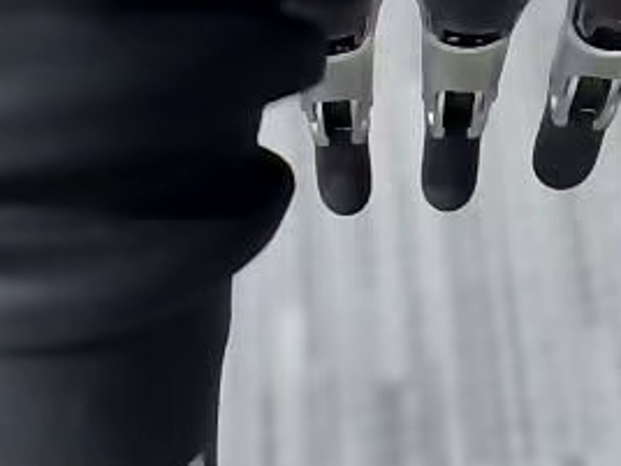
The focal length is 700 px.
From the viewpoint, the spot at column 527, row 193 is farther than the spot at column 258, row 38 by approximately 59.6 centimeters.
From the viewpoint, the spot at column 390, row 239 is farther than the spot at column 552, row 332 by approximately 11.5 centimeters.
From the viewpoint, the spot at column 367, row 228 is farther than the spot at column 441, row 38 by approximately 57.1 centimeters.
The spot at column 369, row 290 lies at roughly 68.6 centimeters from the camera.
